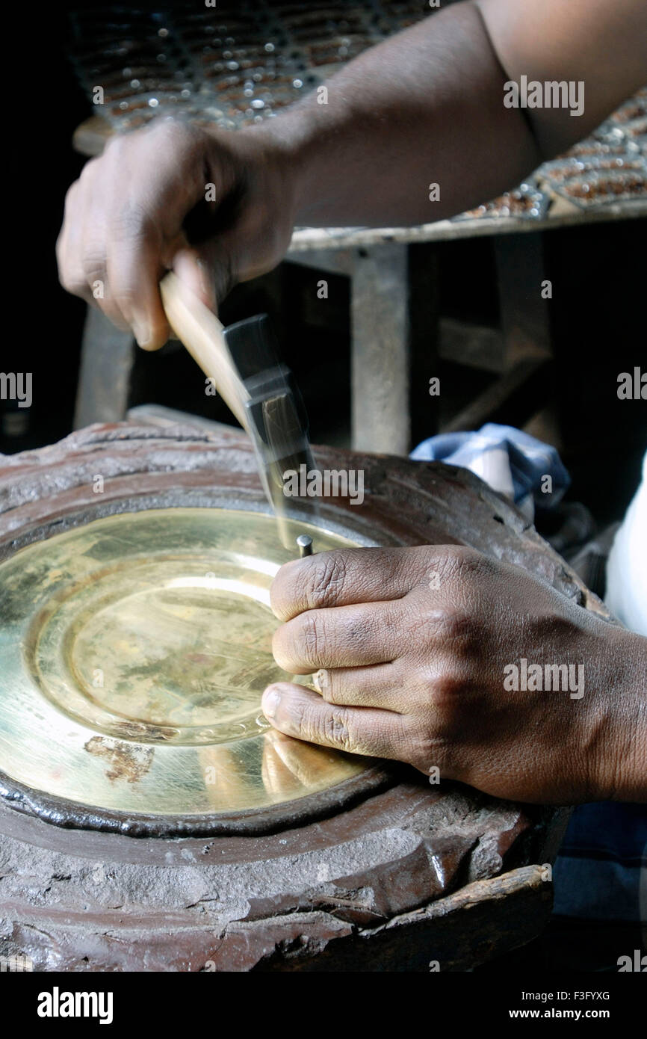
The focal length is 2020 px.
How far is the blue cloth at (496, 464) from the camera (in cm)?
101.5
